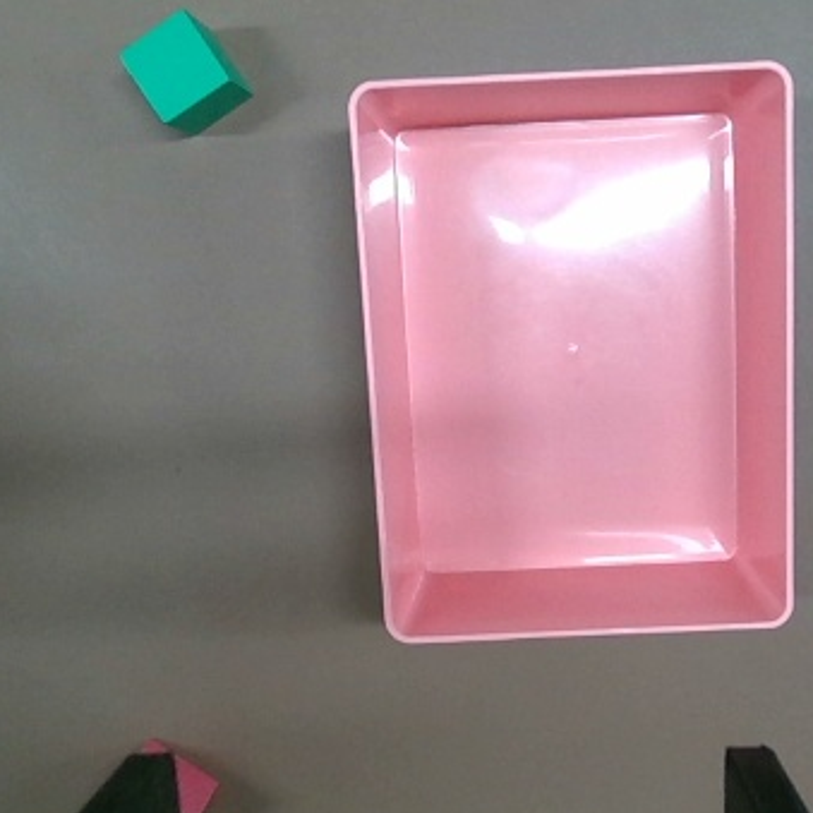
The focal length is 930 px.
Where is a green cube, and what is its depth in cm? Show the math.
Location: (185, 73)
Opposite edges: (147, 99), (225, 48)
Size in pixels = √((225 − 147)² + (99 − 48)²) = 93 px
Real size ≈ 5.6 cm
Distance from the camera = focal length × real size / size in pixels = 930 × 5.6 / 93 = 56.0 cm
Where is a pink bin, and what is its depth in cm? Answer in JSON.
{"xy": [382, 375], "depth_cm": 55.3}
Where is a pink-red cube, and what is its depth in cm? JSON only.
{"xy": [200, 792], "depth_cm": 66.6}
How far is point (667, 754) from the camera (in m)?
0.672
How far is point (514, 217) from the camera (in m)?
0.611
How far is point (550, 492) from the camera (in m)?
0.642
